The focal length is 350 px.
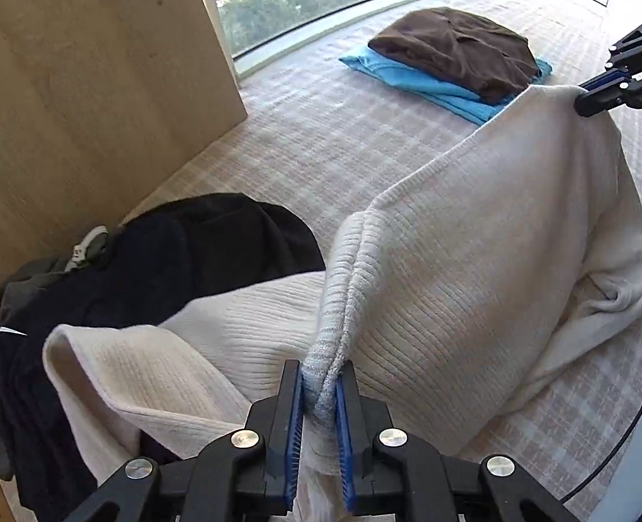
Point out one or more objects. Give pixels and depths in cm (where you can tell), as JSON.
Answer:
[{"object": "plaid bed cover", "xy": [325, 133], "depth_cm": 41.3}, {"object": "cream ribbed knit sweater", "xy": [483, 256], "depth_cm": 16.8}, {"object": "wooden panel", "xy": [42, 93]}]

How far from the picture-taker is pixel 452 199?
0.542 feet

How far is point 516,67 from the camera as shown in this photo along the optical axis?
392mm

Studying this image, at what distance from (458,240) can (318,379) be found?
102 millimetres

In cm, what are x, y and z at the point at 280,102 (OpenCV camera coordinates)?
(-5.7, -22.6, 45.8)

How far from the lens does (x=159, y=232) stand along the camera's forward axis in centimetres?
32.0

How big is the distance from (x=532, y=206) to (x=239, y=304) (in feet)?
0.651

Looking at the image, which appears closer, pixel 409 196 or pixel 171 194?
pixel 409 196

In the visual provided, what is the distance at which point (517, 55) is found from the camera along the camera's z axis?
414mm

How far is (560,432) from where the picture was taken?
22.1cm

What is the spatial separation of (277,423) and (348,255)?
2.83 inches

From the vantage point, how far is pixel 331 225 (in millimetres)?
343

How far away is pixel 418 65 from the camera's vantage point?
0.426 metres

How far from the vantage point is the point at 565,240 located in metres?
0.211

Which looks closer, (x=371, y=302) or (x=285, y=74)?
(x=371, y=302)

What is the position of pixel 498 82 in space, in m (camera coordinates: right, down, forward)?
(0.236, -0.242, 0.378)

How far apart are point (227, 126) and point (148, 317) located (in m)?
0.275
